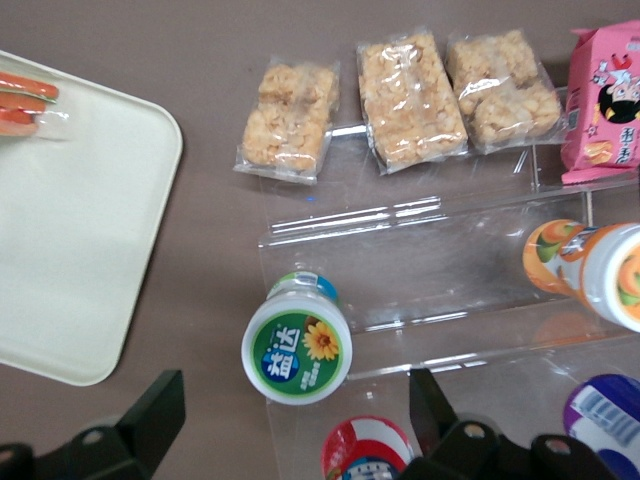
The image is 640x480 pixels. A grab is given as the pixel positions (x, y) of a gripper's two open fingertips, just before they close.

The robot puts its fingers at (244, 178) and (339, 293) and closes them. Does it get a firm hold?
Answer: No

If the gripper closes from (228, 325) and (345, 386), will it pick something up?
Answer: Yes

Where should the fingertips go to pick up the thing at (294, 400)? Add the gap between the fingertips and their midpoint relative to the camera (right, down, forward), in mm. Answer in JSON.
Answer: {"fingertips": [[233, 322], [367, 343]], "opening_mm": 77, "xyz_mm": [-13, 52, 218]}

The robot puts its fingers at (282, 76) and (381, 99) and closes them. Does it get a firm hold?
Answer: No

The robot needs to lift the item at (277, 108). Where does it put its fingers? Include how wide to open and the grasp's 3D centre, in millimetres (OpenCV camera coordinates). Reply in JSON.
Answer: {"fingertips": [[243, 101], [347, 127]], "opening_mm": 89, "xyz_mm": [-24, -105, 321]}

